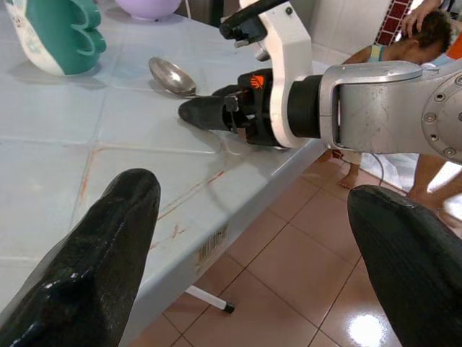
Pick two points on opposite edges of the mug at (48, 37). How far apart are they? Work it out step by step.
True size ≈ 8.7 cm
Edge pixels: (19, 37), (102, 37)
Apparent size = 102 - 19 = 83 px
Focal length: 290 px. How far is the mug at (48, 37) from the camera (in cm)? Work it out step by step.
Distance = focal length · true size / apparent size = 290 · 8.7 / 83 = 30.4 cm
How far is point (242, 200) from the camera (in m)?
0.21
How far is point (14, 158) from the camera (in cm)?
22.1
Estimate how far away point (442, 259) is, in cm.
6.0
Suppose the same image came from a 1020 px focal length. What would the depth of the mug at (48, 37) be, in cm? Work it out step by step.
Distance = focal length · true size / apparent size = 1020 · 8.7 / 83 = 106.9 cm
